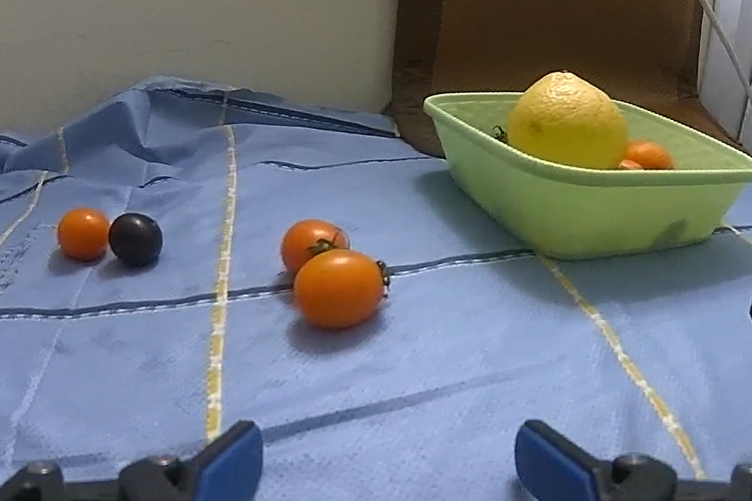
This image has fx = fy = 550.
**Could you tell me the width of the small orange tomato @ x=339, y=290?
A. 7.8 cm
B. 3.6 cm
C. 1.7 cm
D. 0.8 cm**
B

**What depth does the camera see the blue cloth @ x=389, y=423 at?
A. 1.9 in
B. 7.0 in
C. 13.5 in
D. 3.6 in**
B

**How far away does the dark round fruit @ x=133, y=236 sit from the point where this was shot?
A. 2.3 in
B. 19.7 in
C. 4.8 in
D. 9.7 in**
D

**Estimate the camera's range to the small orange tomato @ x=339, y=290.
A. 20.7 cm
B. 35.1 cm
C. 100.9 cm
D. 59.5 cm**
A

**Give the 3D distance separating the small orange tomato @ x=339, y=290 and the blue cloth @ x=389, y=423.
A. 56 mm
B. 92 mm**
A

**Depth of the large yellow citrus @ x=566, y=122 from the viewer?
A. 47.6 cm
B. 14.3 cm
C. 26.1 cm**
C

